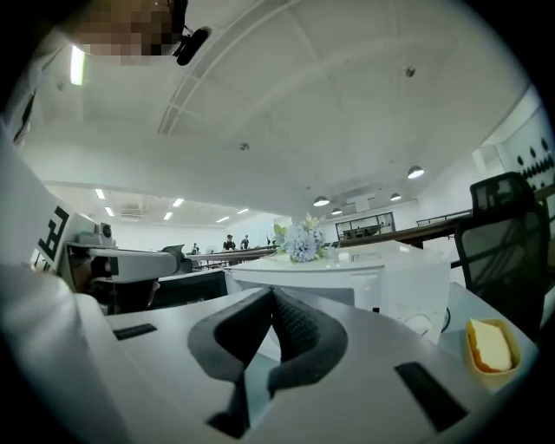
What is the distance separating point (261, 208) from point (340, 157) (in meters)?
3.018

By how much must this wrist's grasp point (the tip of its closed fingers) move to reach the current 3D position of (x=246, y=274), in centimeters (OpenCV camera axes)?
(-5.9, 6.4, 17.0)

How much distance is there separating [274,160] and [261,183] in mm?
789

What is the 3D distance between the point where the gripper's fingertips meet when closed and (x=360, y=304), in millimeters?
145

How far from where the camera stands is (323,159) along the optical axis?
3.780m

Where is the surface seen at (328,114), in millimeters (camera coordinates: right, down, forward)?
(1139, -2377, 2290)

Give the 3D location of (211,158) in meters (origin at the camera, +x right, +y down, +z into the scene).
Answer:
(-1.507, -1.475, 2.674)

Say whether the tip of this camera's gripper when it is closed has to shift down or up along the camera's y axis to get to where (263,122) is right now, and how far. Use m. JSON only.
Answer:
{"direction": "up", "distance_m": 2.186}

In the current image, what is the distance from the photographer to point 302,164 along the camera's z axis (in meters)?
3.980

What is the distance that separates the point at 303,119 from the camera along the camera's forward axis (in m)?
2.432

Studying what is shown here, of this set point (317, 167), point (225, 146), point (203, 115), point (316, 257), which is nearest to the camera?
point (316, 257)

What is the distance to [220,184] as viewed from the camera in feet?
9.658

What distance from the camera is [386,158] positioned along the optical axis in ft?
11.335

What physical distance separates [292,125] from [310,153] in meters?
1.174

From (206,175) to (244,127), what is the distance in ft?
4.412

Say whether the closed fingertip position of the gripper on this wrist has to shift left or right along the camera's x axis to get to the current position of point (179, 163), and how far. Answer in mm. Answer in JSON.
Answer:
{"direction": "left", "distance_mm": 1949}

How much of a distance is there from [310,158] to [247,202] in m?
2.346

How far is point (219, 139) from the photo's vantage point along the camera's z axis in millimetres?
2555

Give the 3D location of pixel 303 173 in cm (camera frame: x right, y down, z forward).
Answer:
(93.9, -172.9, 440.5)

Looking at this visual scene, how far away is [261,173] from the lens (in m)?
3.914

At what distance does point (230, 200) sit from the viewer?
3189 millimetres

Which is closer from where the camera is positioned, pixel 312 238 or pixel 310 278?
pixel 310 278

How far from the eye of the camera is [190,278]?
9.71 inches

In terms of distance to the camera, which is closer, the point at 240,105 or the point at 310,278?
the point at 310,278

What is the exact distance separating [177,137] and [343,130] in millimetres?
3841

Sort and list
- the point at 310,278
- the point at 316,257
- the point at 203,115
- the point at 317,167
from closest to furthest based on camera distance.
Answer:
1. the point at 310,278
2. the point at 316,257
3. the point at 203,115
4. the point at 317,167

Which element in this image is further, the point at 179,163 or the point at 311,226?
the point at 179,163
